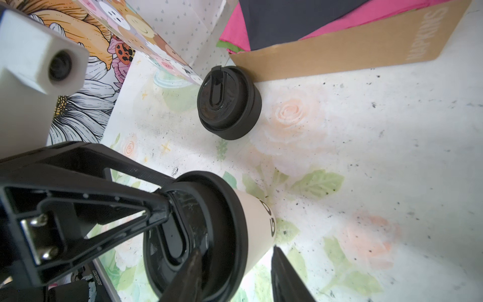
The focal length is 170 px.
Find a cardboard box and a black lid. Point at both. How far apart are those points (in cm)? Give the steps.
Cardboard box: at (406, 38), depth ≈ 14.4 cm
Black lid: at (229, 95), depth ≈ 21.4 cm
Offset in the image plane ≈ 15.6 cm
Depth offset = 21.4 - 14.4 = 7.0 cm
Total distance = √(offset in the image plane² + depth offset²) = √(15.6² + 7.0²) = 17.1 cm
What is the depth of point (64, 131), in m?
0.472
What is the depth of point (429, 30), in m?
0.135
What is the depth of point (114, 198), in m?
0.114
